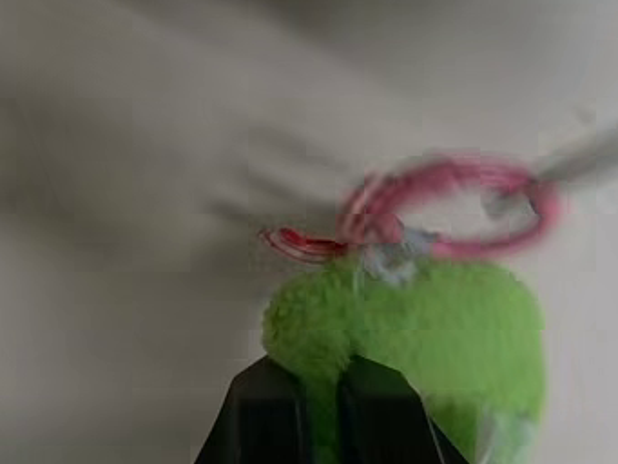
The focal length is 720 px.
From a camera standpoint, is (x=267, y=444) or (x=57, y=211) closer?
(x=267, y=444)

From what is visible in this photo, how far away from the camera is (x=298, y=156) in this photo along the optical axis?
12.8 cm

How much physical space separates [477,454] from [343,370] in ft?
0.085

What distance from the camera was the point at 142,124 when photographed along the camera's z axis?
0.350 feet

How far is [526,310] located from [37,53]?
7.8 centimetres

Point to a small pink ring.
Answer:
(441,209)

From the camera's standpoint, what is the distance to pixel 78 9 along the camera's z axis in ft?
0.321

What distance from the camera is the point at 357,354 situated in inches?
3.63

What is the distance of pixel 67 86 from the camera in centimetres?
9.8

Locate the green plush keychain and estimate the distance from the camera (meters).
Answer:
[423,348], 0.097 meters

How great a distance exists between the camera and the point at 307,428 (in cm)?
7.4

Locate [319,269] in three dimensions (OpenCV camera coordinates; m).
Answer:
(0.001, 0.005, 0.100)

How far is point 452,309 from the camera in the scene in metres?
0.101

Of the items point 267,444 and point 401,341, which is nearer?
point 267,444

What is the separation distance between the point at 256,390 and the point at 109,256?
0.120 feet

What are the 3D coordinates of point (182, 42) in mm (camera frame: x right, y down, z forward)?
(-19, -29, 111)

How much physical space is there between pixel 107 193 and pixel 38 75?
0.062 feet

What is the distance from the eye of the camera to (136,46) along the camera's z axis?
105mm
